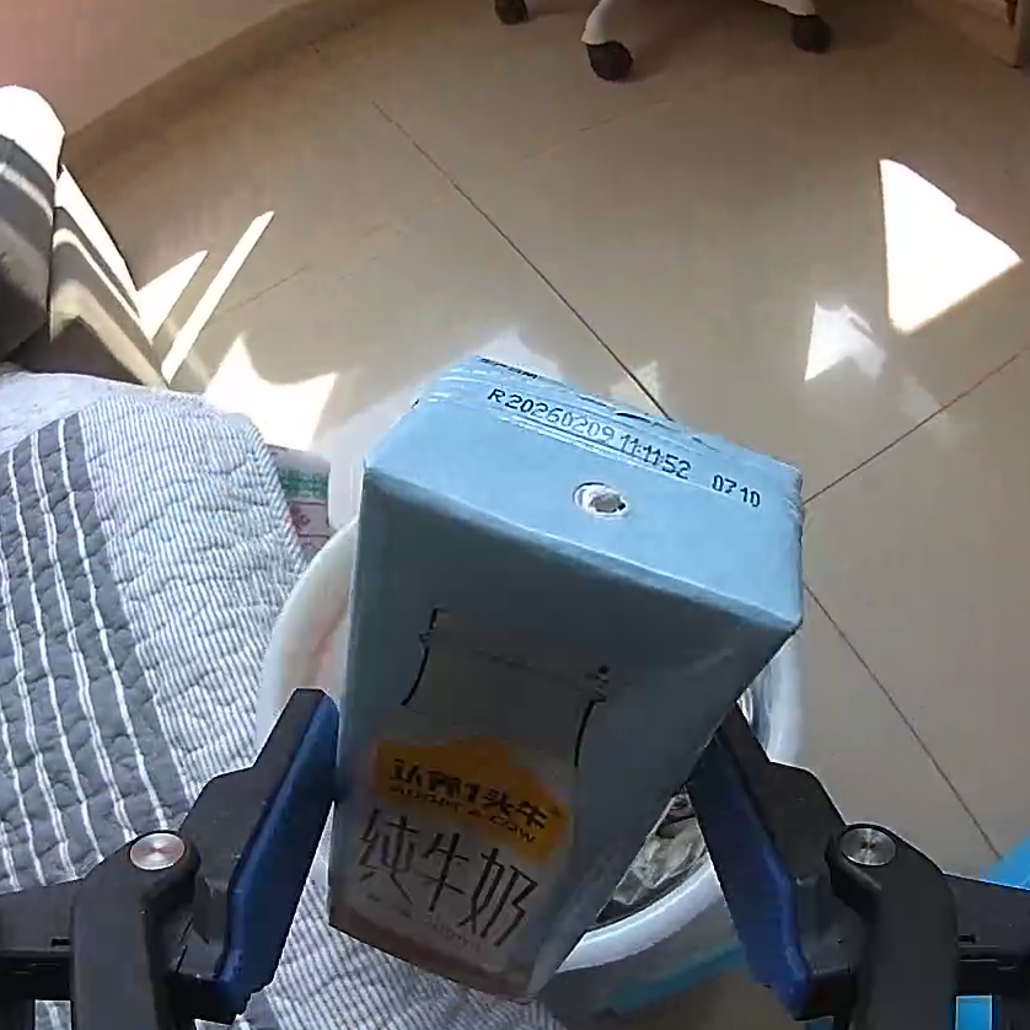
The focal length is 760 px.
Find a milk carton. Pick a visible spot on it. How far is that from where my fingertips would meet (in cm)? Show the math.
Where the fingertips would meet: at (518, 718), depth ~ 12.9 cm
Milk carton: at (579, 575), depth ~ 7.6 cm
Forward = object depth - fingertip depth = 7.6 - 12.9 = -5.3 cm
Right of the fingertips ~ 0.6 cm
Down from the fingertips ~ -3.0 cm
Total distance = sqrt(forward**2 + right**2 + down**2) = sqrt((-5.3)**2 + 0.6**2 + (-3.0)**2) = 6.1 cm
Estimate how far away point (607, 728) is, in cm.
8.4
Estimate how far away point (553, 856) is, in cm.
10.0
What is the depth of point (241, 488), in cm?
40.3
